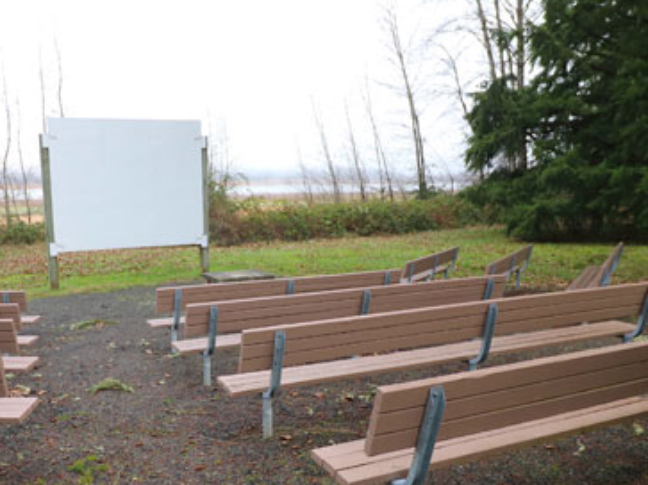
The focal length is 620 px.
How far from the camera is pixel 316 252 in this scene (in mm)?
15031

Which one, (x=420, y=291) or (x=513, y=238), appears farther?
(x=513, y=238)

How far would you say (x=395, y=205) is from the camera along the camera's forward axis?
21963mm

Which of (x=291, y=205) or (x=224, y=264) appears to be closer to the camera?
(x=224, y=264)

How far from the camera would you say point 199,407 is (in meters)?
4.24

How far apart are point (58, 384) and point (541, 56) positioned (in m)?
15.4

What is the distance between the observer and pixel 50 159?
9177mm

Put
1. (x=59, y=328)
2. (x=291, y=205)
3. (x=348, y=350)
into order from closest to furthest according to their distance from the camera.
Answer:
(x=348, y=350) → (x=59, y=328) → (x=291, y=205)

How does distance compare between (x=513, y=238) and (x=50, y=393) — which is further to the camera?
(x=513, y=238)

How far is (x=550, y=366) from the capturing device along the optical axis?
2697 mm

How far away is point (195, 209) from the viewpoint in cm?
1065

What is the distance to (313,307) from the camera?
4.72 metres

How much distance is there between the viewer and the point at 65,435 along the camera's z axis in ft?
12.0

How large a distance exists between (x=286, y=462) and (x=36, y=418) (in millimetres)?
1860

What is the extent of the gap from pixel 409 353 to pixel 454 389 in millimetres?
1950

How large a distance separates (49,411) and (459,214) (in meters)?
18.8

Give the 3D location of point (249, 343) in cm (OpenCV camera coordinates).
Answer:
(-43, 57, 339)

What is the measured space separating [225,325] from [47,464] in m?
1.68

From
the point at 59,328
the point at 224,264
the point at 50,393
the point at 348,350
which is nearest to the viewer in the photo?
the point at 348,350

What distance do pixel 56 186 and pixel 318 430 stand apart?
23.2 ft

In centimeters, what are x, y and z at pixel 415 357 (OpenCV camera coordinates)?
(59, 78, 420)

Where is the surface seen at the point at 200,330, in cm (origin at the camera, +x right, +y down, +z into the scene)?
(-92, 66, 447)

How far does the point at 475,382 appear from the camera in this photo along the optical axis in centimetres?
243
